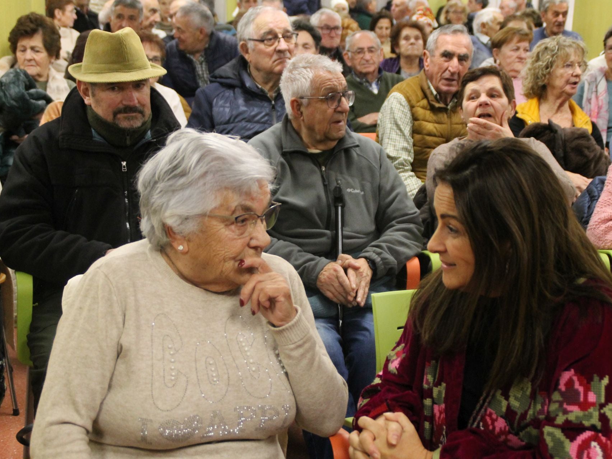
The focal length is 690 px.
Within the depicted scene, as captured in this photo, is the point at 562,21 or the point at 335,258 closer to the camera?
the point at 335,258

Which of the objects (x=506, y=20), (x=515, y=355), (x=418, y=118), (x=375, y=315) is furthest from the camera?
(x=506, y=20)

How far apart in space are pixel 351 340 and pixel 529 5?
7.85m

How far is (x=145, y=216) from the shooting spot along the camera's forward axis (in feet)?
5.45

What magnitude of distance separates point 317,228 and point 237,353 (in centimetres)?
121

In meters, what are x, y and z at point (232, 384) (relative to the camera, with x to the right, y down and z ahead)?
(-0.17, 0.35, 1.55)

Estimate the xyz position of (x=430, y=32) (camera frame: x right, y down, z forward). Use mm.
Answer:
(1230, -1951, 6764)

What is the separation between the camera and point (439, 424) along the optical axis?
1522mm

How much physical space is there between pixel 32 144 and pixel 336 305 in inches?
50.4

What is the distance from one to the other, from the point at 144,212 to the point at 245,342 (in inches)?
15.6

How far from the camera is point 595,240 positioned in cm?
289

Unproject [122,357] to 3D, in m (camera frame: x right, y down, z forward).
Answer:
(-0.41, 0.28, 1.53)

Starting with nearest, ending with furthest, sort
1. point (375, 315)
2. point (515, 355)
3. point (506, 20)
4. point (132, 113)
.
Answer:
point (515, 355), point (375, 315), point (132, 113), point (506, 20)

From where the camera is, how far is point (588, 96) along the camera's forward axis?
16.4 feet

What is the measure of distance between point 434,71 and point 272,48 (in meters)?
0.91

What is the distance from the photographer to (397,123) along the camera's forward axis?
12.1 feet

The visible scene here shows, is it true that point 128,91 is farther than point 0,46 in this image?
No

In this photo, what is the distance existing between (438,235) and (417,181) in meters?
2.15

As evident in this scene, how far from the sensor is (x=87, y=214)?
254 centimetres

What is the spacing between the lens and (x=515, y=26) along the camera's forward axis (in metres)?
5.67

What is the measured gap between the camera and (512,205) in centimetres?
134

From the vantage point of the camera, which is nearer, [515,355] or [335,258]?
[515,355]

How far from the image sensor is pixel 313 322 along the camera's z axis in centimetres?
172
